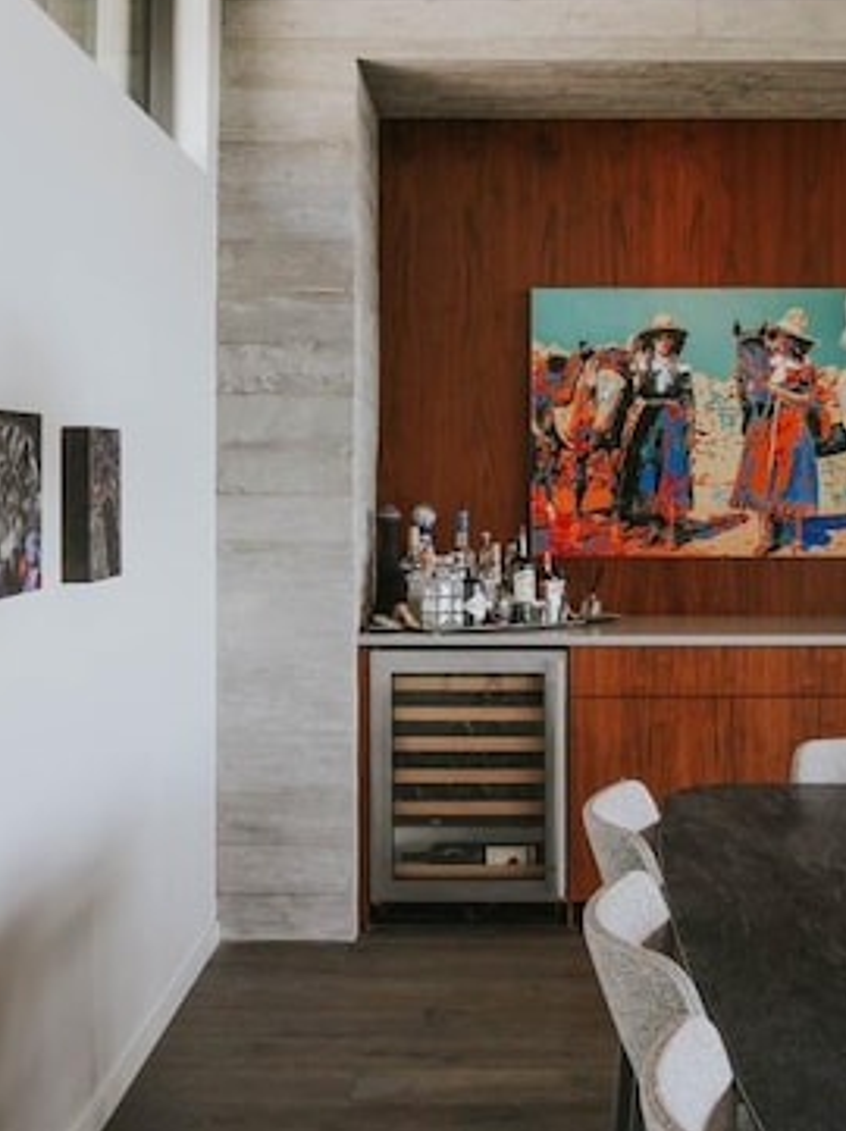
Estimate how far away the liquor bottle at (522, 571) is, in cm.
453.9
